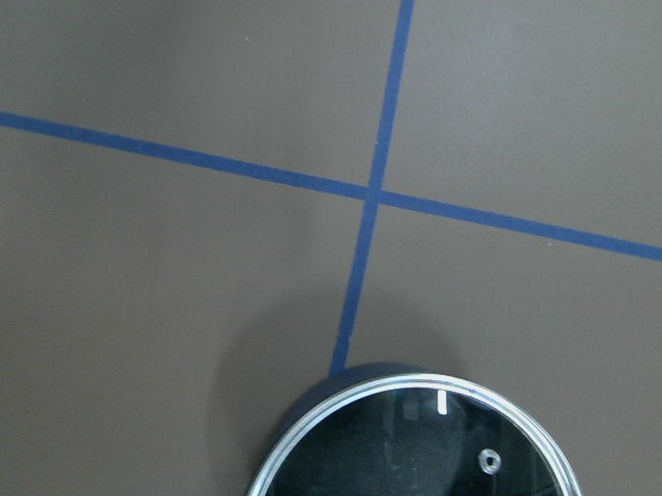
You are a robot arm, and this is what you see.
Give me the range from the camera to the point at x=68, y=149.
329 millimetres.
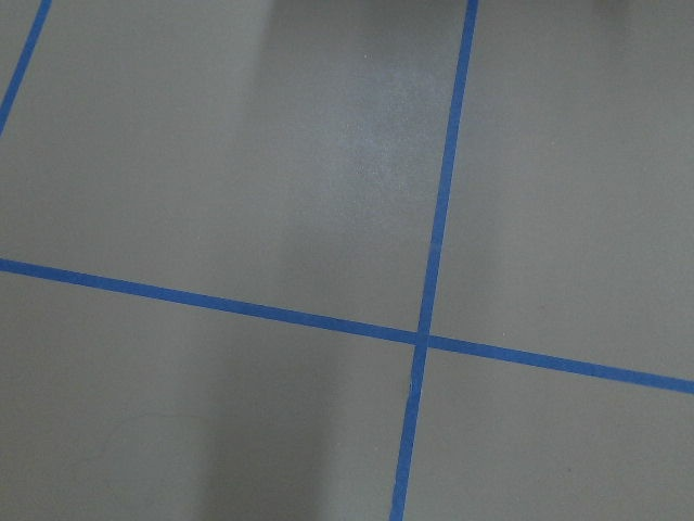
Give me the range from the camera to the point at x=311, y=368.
401 millimetres.
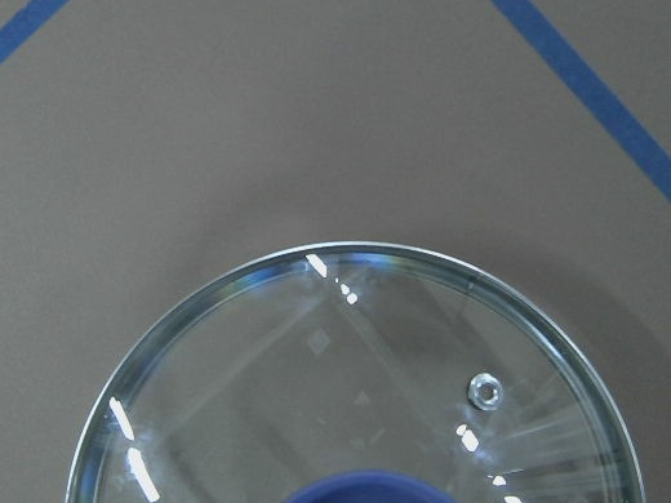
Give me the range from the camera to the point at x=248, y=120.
220 millimetres.
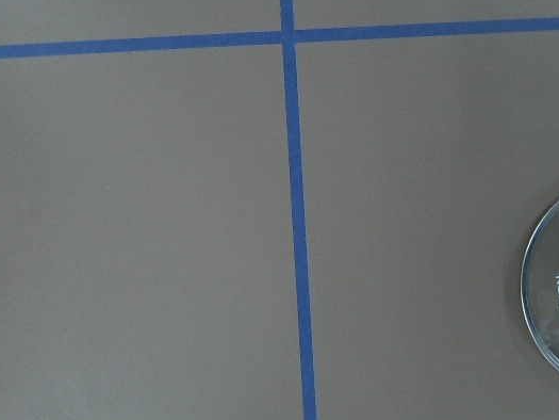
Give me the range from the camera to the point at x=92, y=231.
391 millimetres.
